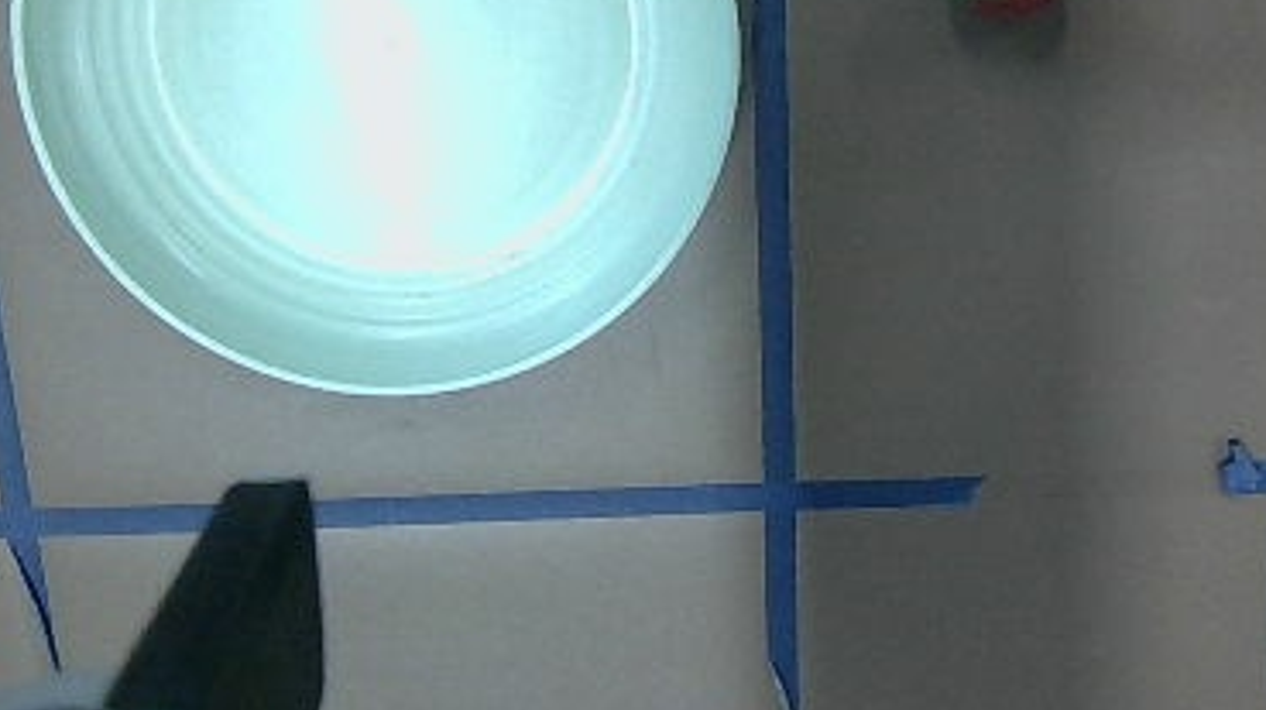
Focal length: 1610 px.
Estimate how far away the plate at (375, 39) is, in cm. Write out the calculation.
Actual size ≈ 19.7 cm
Edges: (12, 39), (735, 39)
Size in the image = 735 − 12 = 723 px
Distance from the camera = focal length × actual size / size in the image = 1610 × 19.7 / 723 = 43.9 cm
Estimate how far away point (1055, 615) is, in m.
0.514
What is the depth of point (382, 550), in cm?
50.7
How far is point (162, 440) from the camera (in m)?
0.496
